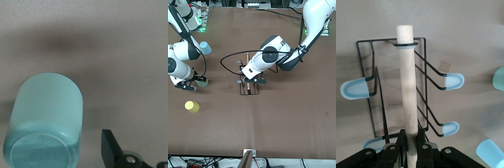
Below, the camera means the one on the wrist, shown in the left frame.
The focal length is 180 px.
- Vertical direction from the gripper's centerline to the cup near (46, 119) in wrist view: up
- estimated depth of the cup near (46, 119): 13cm
